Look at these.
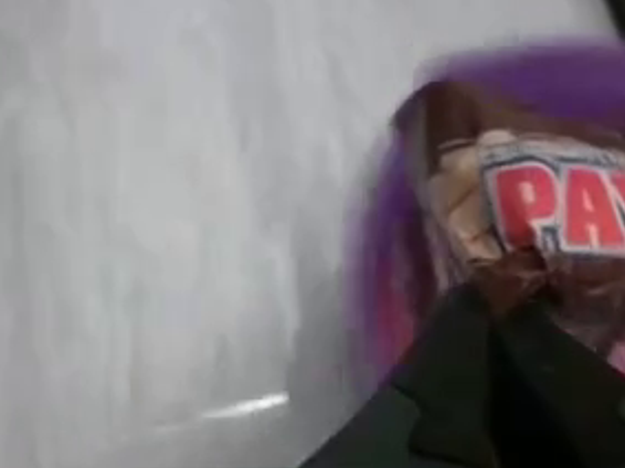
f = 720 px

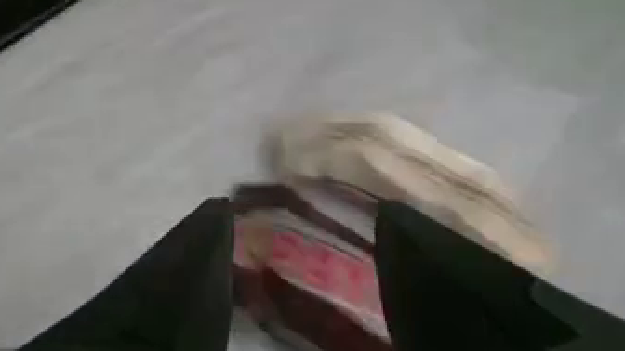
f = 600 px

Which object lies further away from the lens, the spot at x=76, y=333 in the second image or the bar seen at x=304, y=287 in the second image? The bar seen at x=304, y=287 in the second image.
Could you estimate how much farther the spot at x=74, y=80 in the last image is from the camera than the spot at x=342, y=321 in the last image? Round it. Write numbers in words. Three centimetres.
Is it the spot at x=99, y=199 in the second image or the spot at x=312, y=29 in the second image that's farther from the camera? The spot at x=312, y=29 in the second image.
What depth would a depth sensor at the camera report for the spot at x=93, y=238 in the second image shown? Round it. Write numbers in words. Fifteen centimetres.
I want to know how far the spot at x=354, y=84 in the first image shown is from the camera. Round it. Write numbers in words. Thirty-two centimetres.
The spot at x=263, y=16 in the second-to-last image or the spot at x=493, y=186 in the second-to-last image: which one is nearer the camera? The spot at x=493, y=186 in the second-to-last image.
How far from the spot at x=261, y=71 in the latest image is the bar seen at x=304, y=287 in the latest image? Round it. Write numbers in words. Eight centimetres.
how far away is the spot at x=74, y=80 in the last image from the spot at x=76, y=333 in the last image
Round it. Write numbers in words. Thirteen centimetres.
